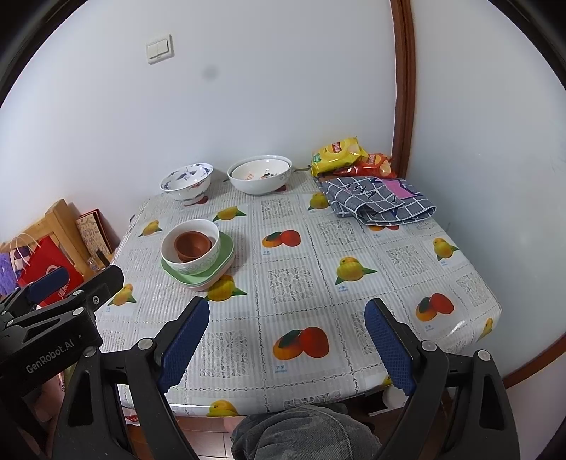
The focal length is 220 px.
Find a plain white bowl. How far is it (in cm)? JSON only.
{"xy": [252, 166], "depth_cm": 69.3}
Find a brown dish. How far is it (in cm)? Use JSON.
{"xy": [191, 245], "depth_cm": 39.9}
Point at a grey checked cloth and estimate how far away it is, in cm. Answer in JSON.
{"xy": [378, 202], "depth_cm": 51.8}
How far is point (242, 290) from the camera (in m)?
0.39
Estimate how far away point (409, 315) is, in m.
0.32
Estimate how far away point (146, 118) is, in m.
0.53
